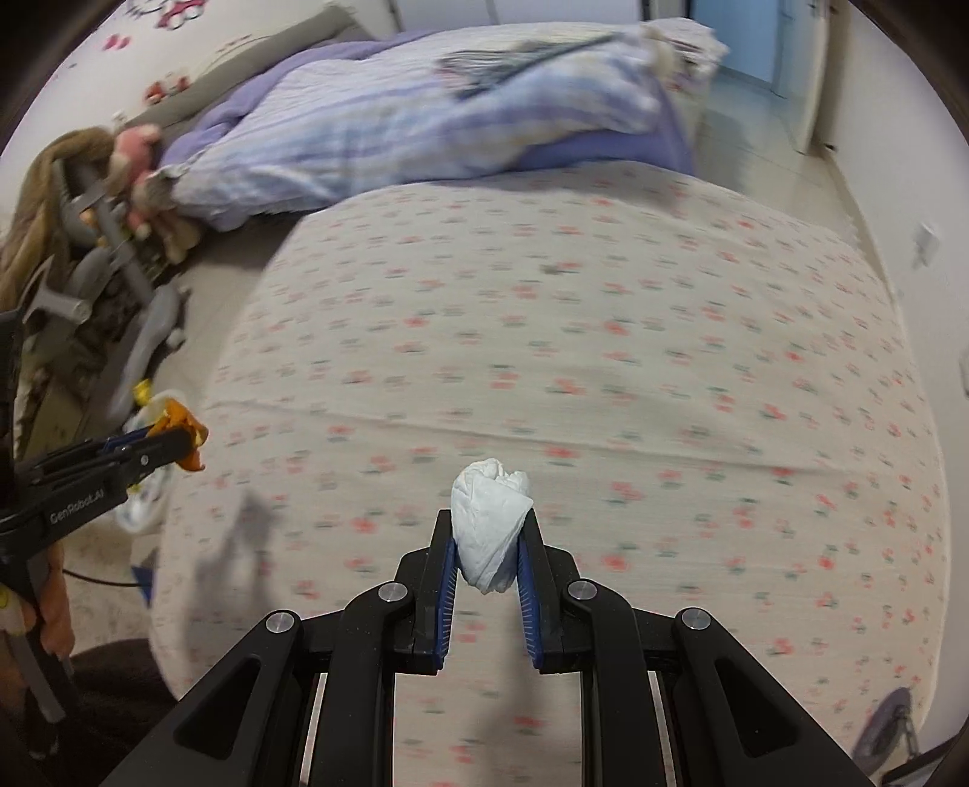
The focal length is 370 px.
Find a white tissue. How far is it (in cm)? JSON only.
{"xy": [489, 501], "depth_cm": 10.5}
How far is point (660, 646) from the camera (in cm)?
6.0
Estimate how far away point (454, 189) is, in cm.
35.1
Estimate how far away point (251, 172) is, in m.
0.561
